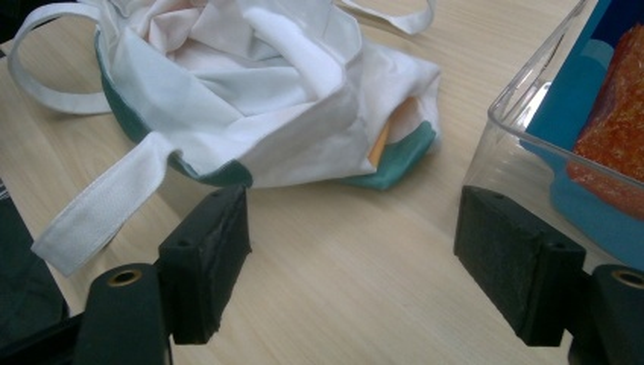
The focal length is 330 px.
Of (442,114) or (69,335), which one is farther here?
(442,114)

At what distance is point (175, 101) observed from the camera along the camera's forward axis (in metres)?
0.25

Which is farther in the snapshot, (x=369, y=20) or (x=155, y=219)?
(x=369, y=20)

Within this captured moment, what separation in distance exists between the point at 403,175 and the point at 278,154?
8.5 cm

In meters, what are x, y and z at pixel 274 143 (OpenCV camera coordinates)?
(-0.025, -0.022, 0.181)

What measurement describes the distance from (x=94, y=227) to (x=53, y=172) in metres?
0.17

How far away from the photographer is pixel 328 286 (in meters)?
0.20

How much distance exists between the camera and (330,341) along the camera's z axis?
18.0cm

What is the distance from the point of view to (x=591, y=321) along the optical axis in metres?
0.06

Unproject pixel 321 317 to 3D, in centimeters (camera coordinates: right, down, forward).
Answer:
(0.0, 7.6, 18.8)

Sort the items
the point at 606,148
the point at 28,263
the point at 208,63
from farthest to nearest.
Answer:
the point at 208,63 → the point at 28,263 → the point at 606,148

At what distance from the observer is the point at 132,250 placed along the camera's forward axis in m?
0.23

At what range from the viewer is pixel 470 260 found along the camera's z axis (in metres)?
0.09

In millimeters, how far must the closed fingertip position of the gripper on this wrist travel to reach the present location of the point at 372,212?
114

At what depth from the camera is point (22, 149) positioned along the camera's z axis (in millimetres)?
299

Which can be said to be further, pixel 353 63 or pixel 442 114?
pixel 442 114

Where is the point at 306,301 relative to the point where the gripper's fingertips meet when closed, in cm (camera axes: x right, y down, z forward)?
(-1.7, 6.1, 8.2)

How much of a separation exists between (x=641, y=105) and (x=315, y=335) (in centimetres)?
19.2

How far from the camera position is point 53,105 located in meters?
0.30

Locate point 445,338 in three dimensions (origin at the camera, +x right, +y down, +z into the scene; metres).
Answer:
(0.067, 0.082, 0.175)

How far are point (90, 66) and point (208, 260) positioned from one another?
407 mm

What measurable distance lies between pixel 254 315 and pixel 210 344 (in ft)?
0.09

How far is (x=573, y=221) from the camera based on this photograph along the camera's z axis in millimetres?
200

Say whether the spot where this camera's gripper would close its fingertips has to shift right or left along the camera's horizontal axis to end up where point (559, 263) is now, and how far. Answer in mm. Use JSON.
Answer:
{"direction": "right", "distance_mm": 38}

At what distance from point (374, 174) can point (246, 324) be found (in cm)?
12.1

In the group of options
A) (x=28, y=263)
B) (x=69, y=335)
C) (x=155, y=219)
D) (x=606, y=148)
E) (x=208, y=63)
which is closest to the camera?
(x=69, y=335)

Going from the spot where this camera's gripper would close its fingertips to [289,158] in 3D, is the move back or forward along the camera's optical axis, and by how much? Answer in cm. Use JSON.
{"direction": "forward", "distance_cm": 8.0}
